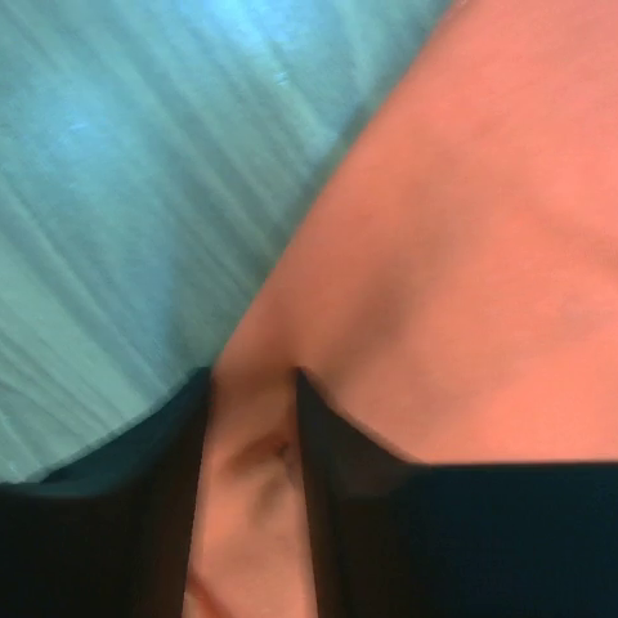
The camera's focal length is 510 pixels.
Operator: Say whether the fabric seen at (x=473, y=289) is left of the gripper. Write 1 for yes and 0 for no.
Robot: 0
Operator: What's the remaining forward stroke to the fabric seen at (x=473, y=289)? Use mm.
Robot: 7 millimetres.
